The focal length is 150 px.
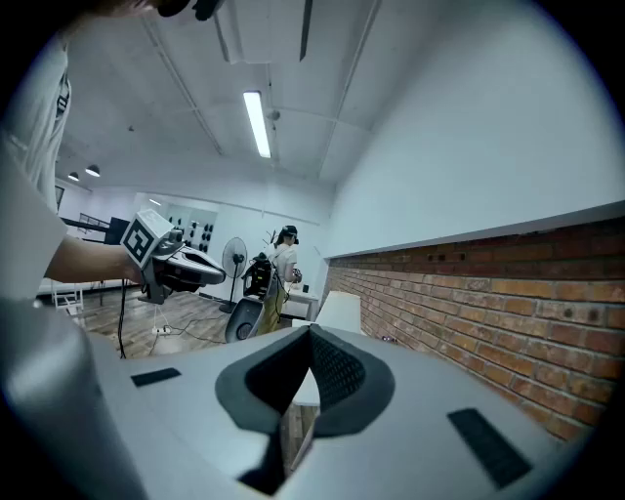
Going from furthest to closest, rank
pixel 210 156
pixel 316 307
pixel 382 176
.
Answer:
pixel 210 156 → pixel 316 307 → pixel 382 176

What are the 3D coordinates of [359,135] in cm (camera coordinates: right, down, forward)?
(64.8, -160.3, 169.4)

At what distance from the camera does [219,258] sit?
8.814 feet

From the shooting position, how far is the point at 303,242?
2.94 meters

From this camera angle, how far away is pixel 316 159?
251.2 cm

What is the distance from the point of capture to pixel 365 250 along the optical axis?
120.6 cm

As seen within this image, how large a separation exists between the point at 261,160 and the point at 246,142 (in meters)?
0.55

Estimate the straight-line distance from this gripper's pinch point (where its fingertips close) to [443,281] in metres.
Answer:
0.78

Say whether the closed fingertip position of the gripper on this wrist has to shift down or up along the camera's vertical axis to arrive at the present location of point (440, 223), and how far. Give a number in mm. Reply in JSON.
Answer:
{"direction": "up", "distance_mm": 170}

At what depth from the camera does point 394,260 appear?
1.00 m

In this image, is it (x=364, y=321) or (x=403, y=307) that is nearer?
(x=403, y=307)

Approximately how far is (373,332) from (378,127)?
2.04 meters

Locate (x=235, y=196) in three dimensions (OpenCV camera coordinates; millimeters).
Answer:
(-1639, -1139, 2816)

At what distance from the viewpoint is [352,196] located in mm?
1839

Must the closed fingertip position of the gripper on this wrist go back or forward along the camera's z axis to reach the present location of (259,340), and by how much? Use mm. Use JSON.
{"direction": "back", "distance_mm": 24}

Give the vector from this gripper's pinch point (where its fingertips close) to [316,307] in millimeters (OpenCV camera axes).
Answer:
(69, 908, 2295)

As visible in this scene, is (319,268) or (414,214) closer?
(414,214)

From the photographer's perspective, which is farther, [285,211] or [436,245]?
[285,211]

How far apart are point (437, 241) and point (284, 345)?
758 millimetres

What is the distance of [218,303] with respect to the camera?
2561 mm

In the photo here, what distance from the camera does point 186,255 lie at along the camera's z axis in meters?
0.23

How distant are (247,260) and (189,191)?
218.5 centimetres

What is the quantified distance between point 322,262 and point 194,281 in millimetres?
2691

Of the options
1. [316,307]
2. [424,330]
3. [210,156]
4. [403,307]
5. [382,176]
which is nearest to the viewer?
[424,330]

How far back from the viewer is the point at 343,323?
0.57 m

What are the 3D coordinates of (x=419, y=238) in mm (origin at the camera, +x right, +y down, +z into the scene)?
(518, -57, 628)

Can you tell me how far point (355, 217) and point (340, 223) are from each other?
58.1 cm
